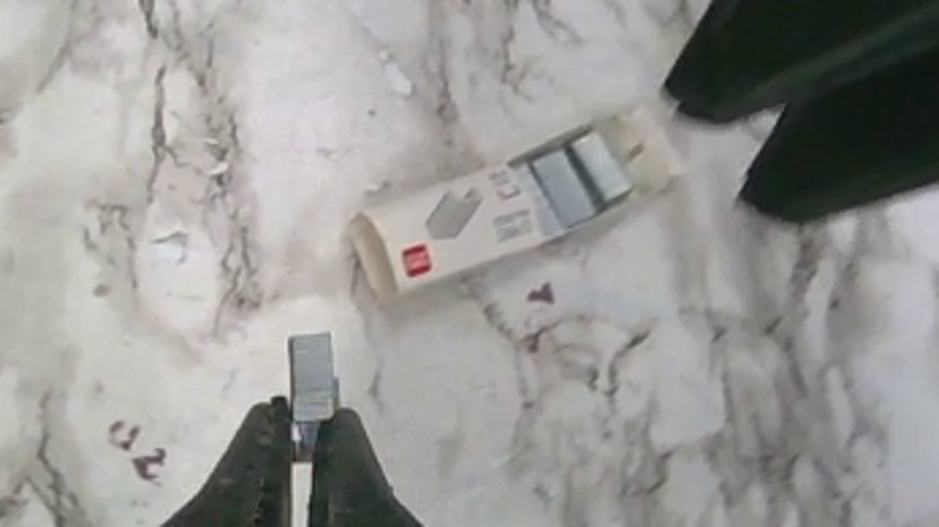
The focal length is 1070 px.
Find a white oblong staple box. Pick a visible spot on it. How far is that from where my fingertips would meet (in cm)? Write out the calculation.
Where the fingertips would meet: pixel (316, 435), depth ~ 14.9 cm
White oblong staple box: pixel (432, 234), depth ~ 32.2 cm
Ahead = object depth - fingertip depth = 32.2 - 14.9 = 17.3 cm
Right of the fingertips ~ 2.8 cm
Down from the fingertips ~ -3.8 cm
Distance = sqrt(ahead**2 + right**2 + down**2) = sqrt(17.3**2 + 2.8**2 + (-3.8)**2) = 17.9 cm
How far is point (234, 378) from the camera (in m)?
0.321
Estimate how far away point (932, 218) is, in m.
0.389
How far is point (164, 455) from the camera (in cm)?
31.1
